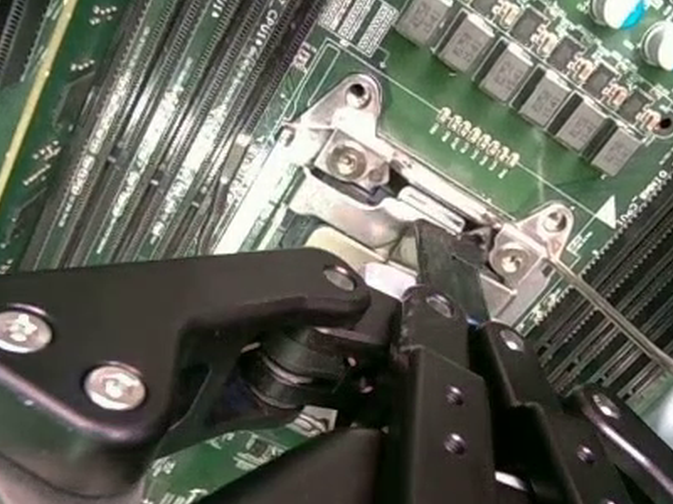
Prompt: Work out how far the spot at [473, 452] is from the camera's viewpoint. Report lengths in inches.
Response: That's 3.2in.

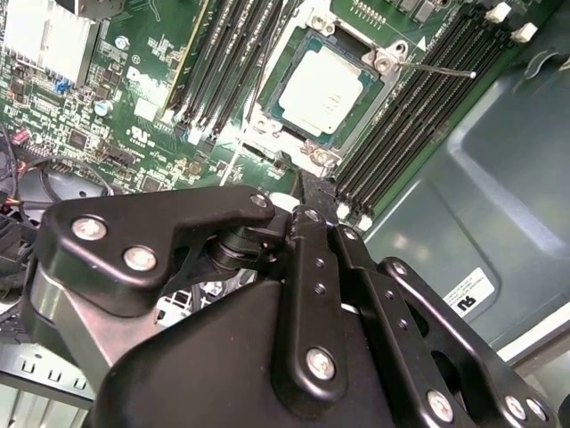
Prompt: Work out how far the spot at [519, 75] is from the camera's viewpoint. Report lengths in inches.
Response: That's 8.2in.

